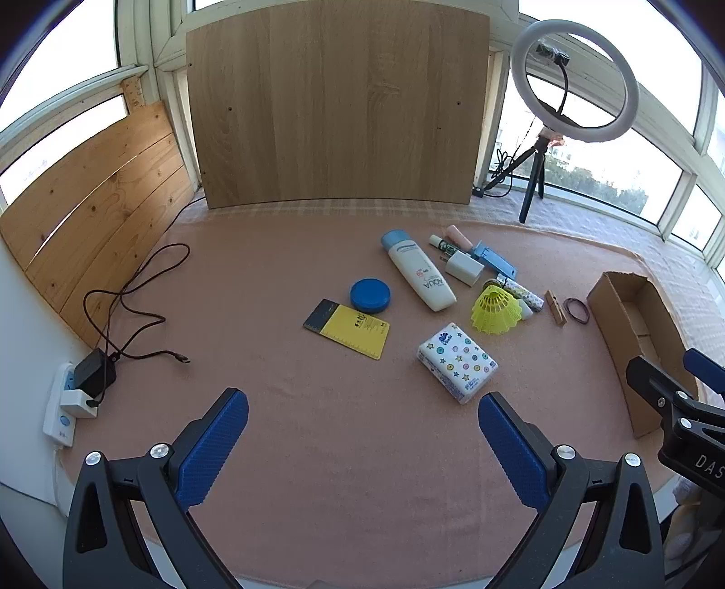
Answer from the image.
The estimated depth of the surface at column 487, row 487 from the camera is 211 millimeters.
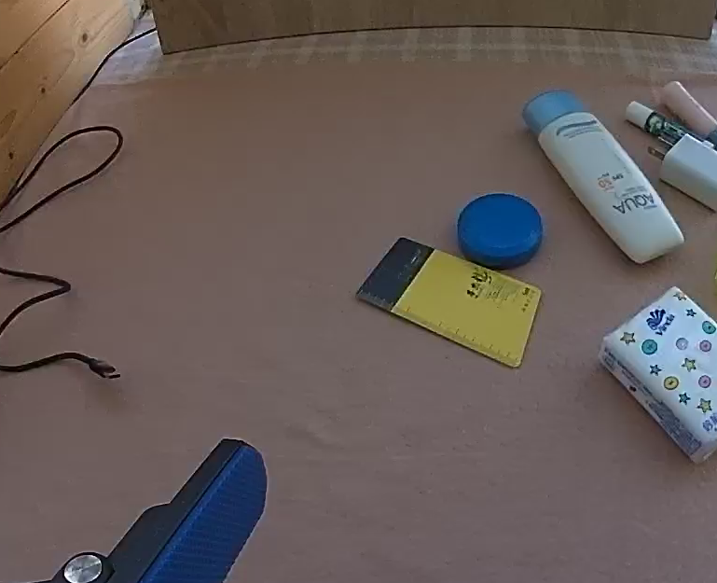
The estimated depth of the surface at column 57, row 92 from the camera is 503 millimeters.
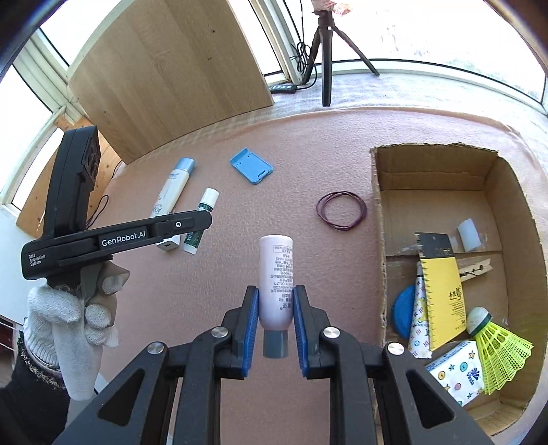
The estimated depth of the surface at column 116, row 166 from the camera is 581 millimeters.
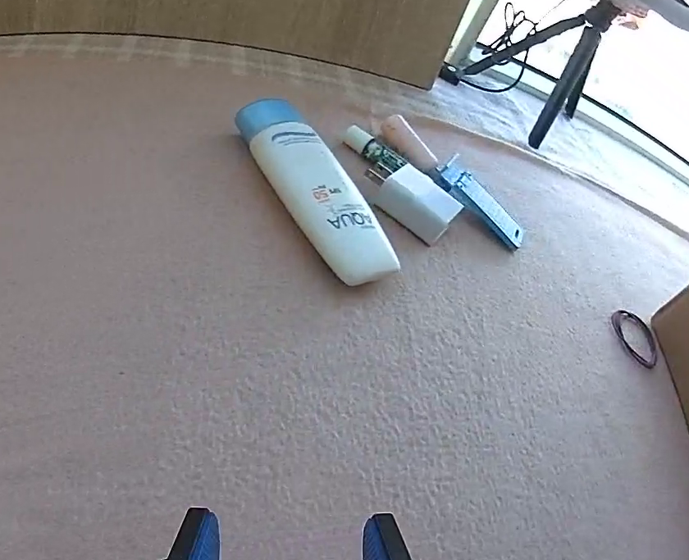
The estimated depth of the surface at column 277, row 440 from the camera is 202 millimeters.
